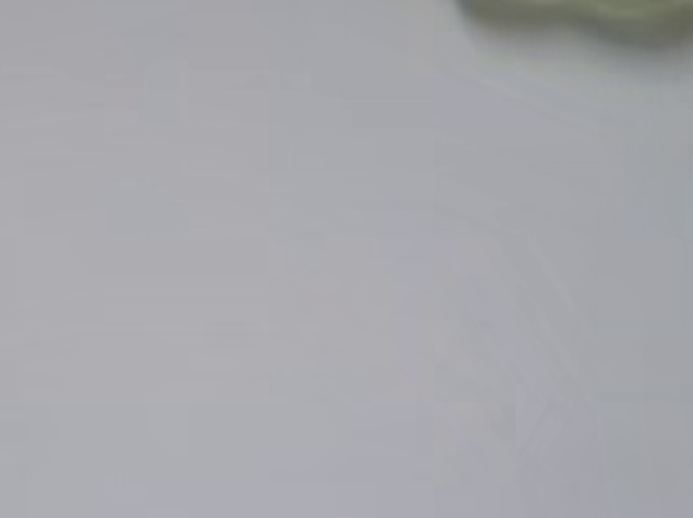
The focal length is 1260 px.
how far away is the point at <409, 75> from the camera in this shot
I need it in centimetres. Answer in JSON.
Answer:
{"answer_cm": 55.7}
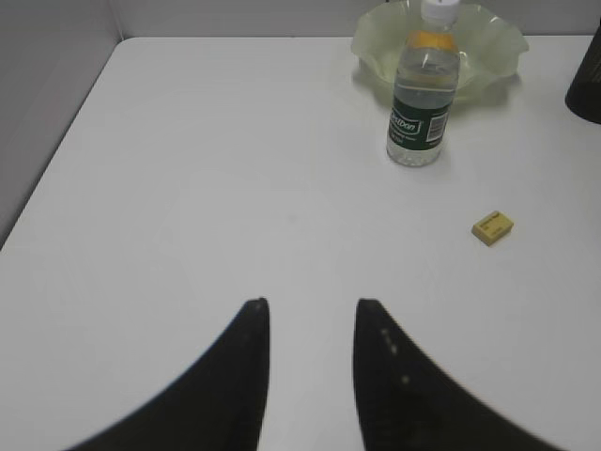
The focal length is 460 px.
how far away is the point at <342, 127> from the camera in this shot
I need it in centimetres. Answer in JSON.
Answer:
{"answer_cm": 54.9}
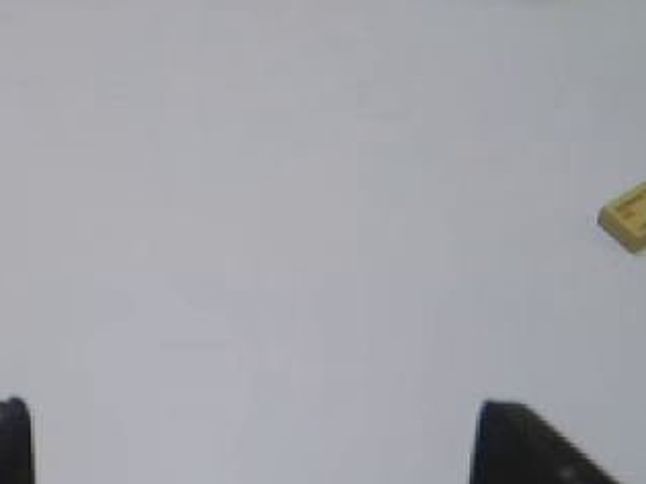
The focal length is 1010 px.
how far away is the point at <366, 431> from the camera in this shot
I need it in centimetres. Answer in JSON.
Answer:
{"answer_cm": 38.2}
